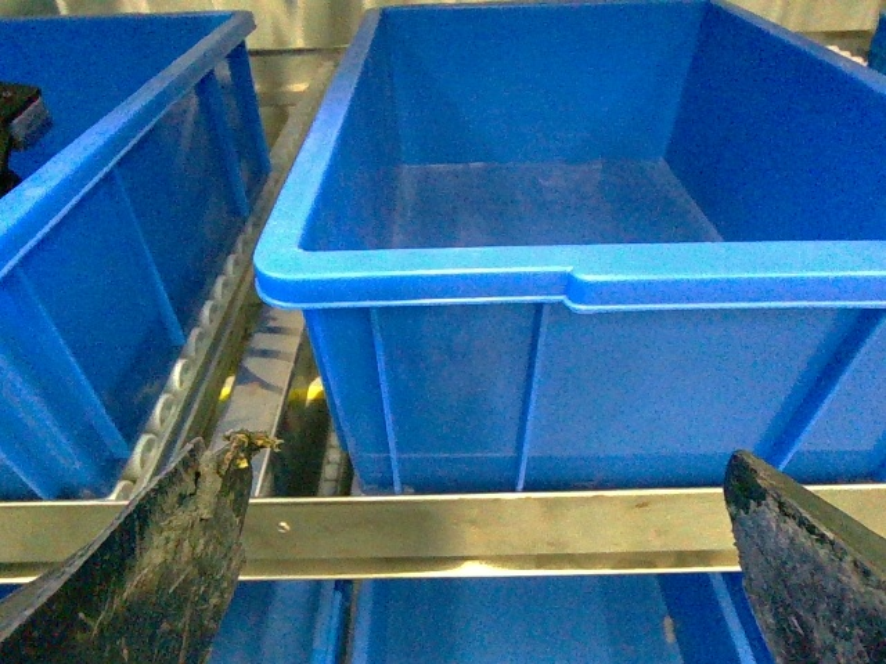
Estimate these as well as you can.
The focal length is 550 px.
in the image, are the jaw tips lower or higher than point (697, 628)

In the image, the jaw tips appear higher than point (697, 628).

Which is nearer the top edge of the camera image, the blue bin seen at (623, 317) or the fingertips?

The blue bin seen at (623, 317) is nearer the top of the camera image than the fingertips.

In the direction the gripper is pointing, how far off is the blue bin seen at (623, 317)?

The blue bin seen at (623, 317) is 11.4 cm ahead.

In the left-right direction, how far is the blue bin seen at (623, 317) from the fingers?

That's 6.2 cm to the right.

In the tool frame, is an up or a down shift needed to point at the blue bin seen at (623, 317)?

To aim directly at the blue bin seen at (623, 317), the end effector must shift, in its own frame, down.

